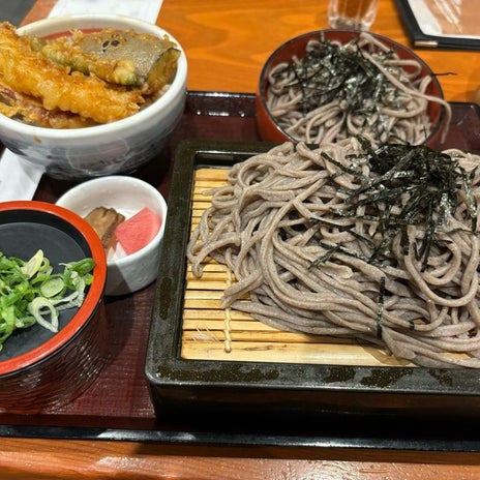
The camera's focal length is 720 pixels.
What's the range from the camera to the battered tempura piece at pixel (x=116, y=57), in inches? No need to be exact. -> 18 inches
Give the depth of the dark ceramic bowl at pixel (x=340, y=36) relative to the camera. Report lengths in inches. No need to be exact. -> 22 inches
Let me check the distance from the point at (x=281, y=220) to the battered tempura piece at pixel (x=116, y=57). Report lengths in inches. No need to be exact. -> 6 inches
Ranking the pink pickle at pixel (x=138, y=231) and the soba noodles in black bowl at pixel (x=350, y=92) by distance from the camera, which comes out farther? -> The soba noodles in black bowl
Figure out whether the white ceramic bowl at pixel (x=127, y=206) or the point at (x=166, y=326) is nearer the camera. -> The point at (x=166, y=326)
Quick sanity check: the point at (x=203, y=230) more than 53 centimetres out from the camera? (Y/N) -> N
